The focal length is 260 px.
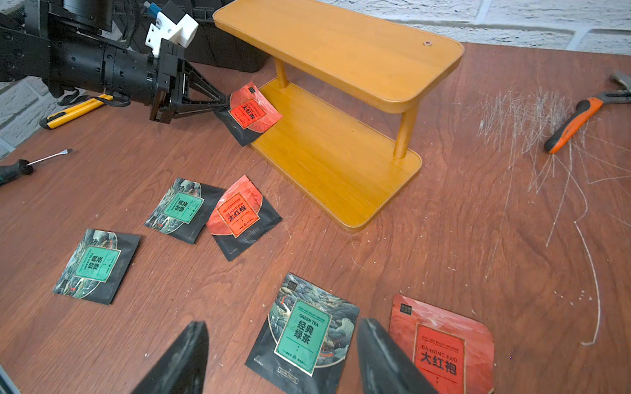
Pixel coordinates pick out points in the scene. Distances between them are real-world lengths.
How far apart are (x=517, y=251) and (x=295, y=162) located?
0.855 ft

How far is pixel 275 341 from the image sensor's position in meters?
0.249

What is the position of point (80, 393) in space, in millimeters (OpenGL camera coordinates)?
(-227, -178, -229)

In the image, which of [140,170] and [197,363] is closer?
[197,363]

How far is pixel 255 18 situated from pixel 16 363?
1.463 ft

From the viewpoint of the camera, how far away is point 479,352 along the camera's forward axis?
0.802 ft

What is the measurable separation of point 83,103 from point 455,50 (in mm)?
655

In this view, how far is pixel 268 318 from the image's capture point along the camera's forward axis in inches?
10.20

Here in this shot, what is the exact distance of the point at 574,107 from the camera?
40.0 centimetres

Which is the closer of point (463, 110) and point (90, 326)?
point (90, 326)

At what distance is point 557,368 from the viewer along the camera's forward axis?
24.2 cm

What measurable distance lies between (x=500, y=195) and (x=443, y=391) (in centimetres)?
20.9

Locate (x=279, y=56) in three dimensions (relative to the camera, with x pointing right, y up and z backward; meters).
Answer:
(-0.040, 0.139, -0.268)

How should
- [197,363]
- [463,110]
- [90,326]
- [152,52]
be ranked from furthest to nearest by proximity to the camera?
[463,110], [152,52], [90,326], [197,363]

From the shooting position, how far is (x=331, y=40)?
0.261m

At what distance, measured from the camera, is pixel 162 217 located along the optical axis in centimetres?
32.9

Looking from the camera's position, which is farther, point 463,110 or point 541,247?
point 463,110

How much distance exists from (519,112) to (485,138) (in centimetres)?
7.5

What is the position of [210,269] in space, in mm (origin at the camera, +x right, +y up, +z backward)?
(-123, -78, -291)

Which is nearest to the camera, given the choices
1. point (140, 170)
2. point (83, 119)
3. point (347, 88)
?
point (347, 88)

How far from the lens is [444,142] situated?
0.376 meters

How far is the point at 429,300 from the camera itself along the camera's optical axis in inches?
10.60

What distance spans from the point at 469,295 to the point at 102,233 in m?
0.435
